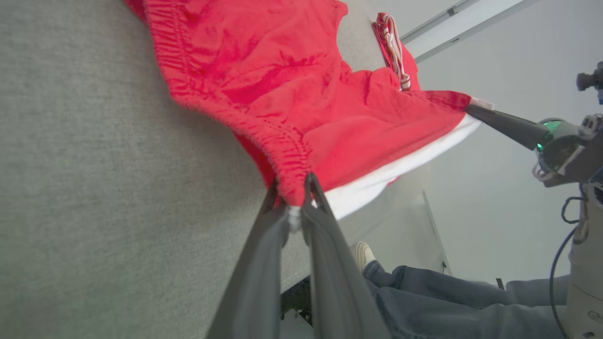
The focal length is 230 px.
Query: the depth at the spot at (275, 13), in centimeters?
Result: ~21.4 cm
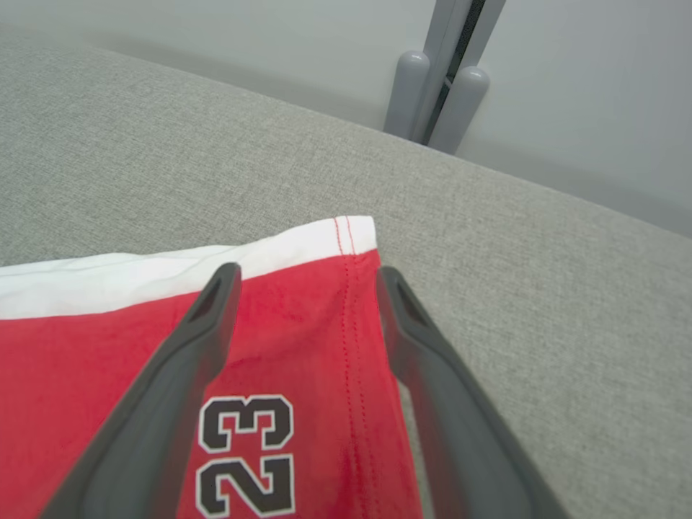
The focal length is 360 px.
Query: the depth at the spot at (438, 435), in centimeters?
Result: ~6.6 cm
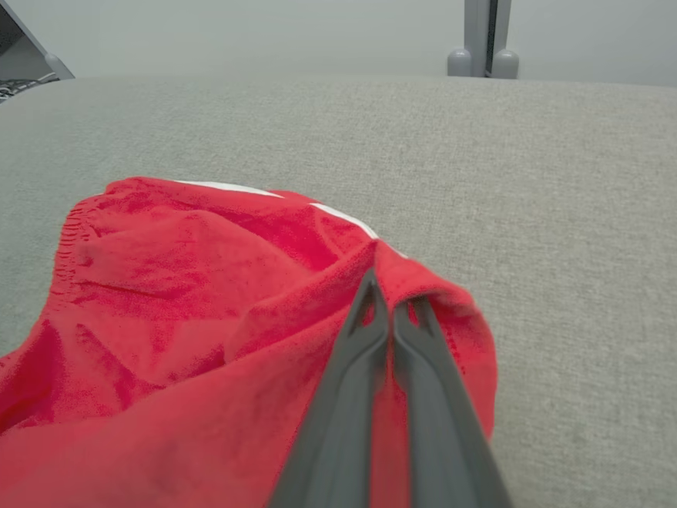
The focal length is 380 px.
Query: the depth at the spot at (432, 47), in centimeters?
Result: ~58.6 cm
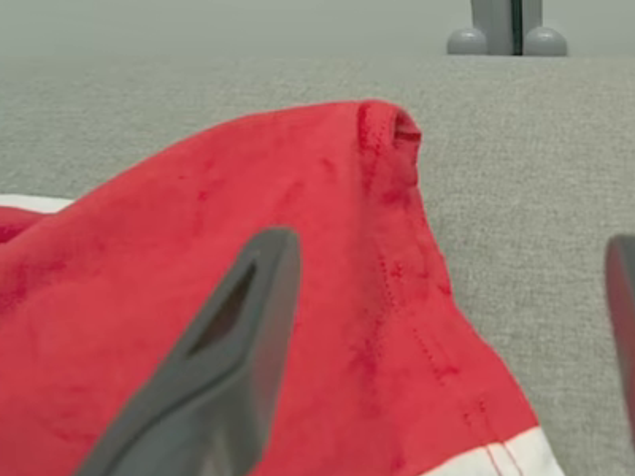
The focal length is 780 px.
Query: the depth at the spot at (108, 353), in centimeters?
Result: ~19.9 cm
